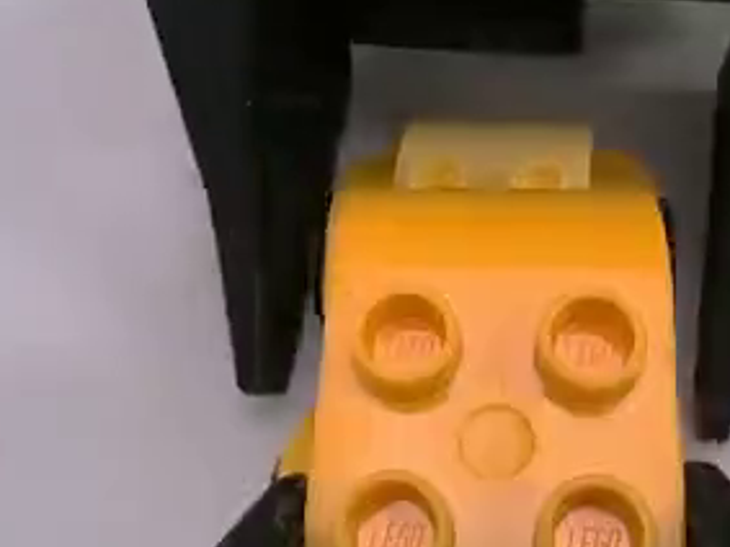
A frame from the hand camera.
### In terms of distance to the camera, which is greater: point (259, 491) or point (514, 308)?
point (259, 491)

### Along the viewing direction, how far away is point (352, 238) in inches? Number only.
3.9

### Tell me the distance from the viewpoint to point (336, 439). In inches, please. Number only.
3.5

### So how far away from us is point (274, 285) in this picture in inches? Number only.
6.9

